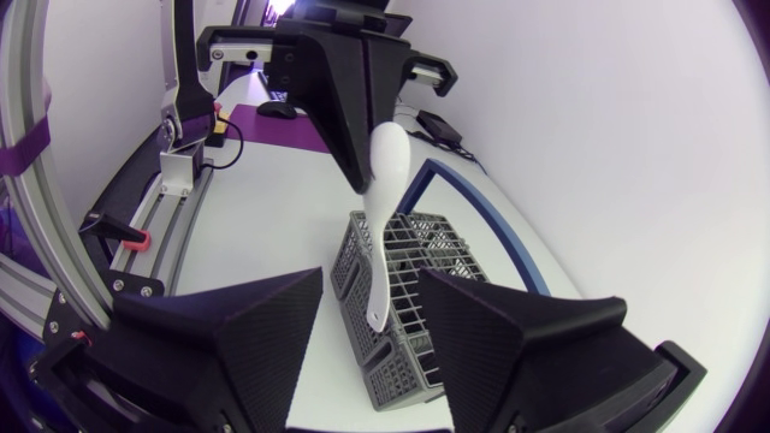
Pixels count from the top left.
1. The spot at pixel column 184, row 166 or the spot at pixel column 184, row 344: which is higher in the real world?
The spot at pixel column 184, row 344
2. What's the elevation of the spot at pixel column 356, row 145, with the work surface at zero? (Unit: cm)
27.1 centimetres
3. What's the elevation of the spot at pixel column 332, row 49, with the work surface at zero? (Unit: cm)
30.0 centimetres
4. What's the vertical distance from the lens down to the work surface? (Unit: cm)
31.2 centimetres
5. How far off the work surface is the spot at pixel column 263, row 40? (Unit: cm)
29.4 centimetres
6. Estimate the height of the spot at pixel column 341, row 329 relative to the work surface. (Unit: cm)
0.0 centimetres
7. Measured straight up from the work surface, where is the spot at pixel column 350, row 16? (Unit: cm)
31.9 centimetres
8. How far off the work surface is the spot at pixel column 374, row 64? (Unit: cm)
29.8 centimetres
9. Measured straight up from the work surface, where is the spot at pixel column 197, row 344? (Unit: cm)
25.7 centimetres
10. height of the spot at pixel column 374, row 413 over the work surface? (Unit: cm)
0.0 centimetres
